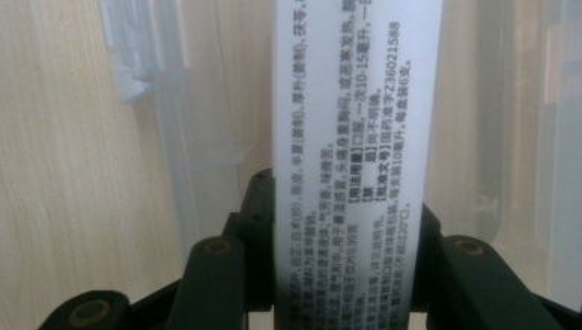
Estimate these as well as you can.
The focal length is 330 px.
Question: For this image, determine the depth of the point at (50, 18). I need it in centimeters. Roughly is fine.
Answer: 19

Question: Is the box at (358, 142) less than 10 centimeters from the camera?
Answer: yes

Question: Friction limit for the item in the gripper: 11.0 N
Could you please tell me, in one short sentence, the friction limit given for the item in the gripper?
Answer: The friction limit given is 11.0 N.

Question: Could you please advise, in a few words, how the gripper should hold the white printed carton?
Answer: Gently, without crushing its sides.

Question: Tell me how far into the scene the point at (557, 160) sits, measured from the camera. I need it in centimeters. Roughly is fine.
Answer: 22

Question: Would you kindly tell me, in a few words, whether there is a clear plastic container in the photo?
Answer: Yes, there is.

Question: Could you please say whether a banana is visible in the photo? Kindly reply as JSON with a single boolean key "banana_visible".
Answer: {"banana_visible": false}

